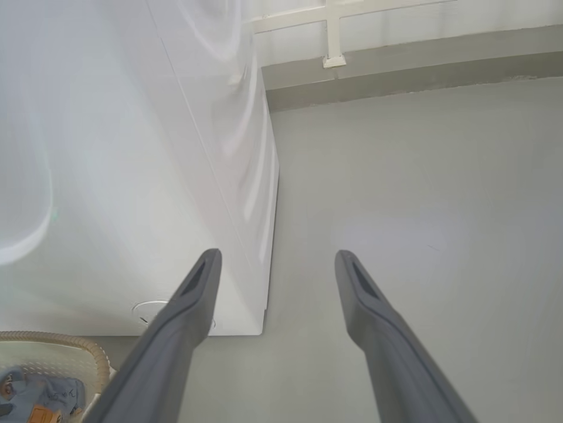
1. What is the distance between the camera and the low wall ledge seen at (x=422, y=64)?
Approximately 89.9 cm.
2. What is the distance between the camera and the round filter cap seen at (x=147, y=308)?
Approximately 37.7 cm.
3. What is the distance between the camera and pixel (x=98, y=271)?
Approximately 31.1 cm.
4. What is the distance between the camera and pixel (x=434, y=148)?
Approximately 70.9 cm.
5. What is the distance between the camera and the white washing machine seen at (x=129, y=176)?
Approximately 20.9 cm.
